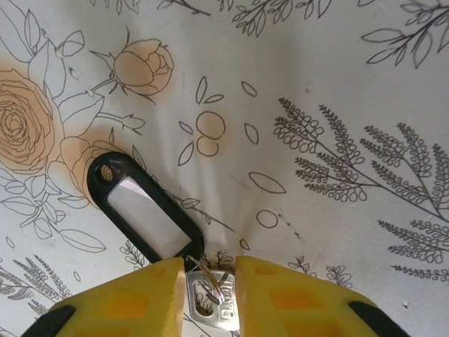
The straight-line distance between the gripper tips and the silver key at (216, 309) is 0.8 inches.
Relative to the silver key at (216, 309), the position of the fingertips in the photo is higher.
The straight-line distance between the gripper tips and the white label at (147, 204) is 1.2 inches.
